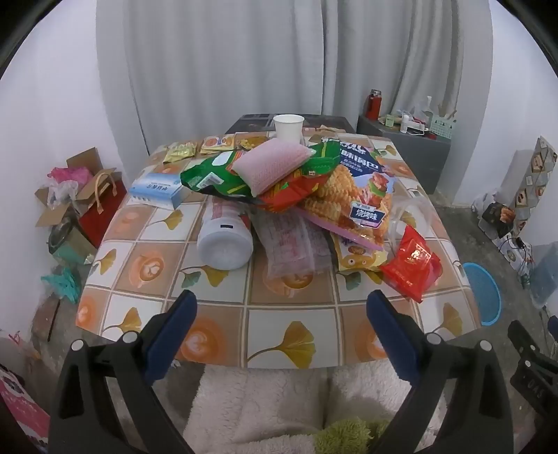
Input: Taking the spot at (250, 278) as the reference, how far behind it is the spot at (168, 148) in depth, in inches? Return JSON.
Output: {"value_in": 12.4}
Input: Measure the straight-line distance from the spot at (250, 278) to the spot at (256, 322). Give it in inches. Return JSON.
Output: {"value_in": 2.4}
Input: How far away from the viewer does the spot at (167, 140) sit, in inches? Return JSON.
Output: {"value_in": 52.1}
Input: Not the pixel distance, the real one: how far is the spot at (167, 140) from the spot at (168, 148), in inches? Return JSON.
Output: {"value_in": 38.0}
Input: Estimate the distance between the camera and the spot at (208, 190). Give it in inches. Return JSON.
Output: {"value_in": 11.1}
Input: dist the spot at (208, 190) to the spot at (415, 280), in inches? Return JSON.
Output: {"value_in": 11.9}
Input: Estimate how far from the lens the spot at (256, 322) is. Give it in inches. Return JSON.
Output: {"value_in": 9.2}
